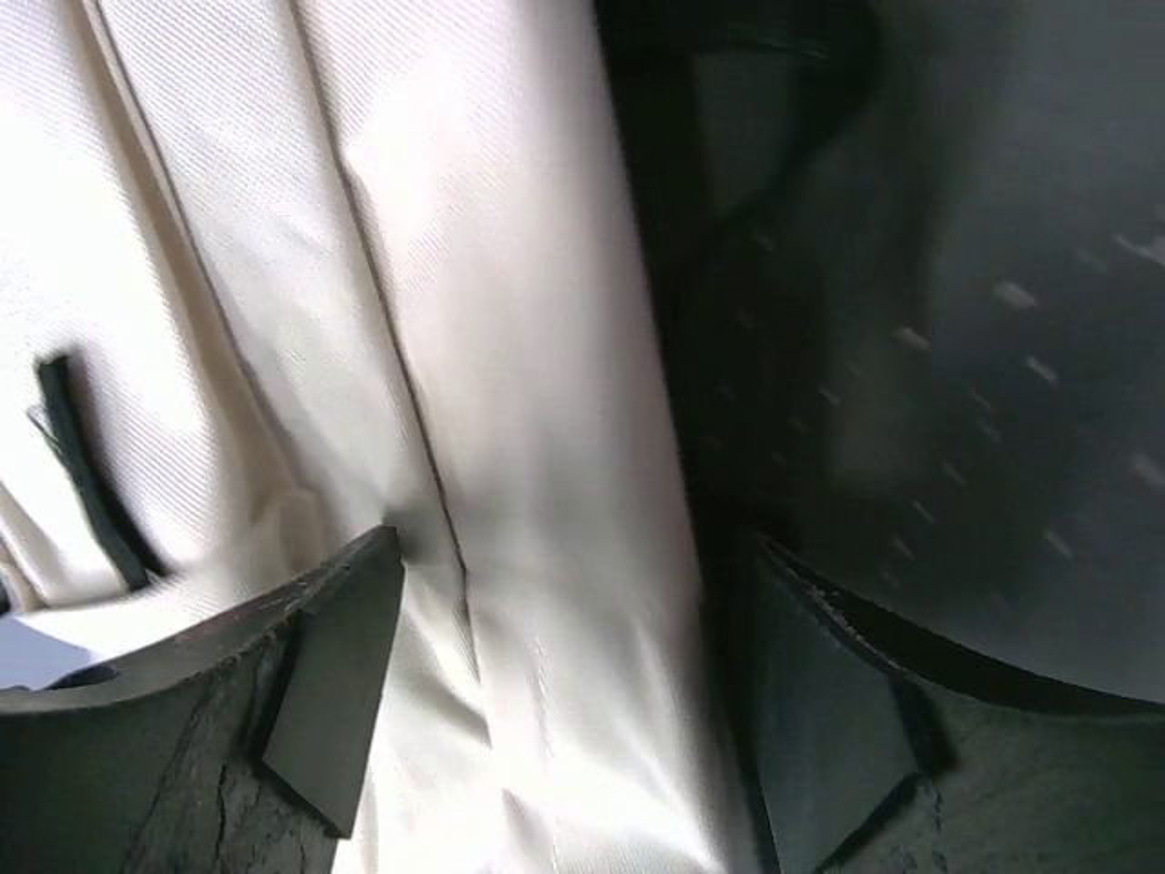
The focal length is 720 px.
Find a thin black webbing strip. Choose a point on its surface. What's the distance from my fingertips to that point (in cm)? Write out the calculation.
Where the fingertips would meet: pixel (564, 540), depth ≈ 14.9 cm
Thin black webbing strip: pixel (128, 550), depth ≈ 15.1 cm
Forward = object depth − fingertip depth = 15.1 − 14.9 = 0.2 cm
Right of the fingertips ≈ -9.3 cm
Down from the fingertips ≈ 0.3 cm
Straight-line distance = √(forward² + right² + down²) = √(0.2² + (-9.3)² + 0.3²) = 9.3 cm
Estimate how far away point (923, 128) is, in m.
0.103
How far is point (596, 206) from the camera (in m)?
0.105
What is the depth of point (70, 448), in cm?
14.6
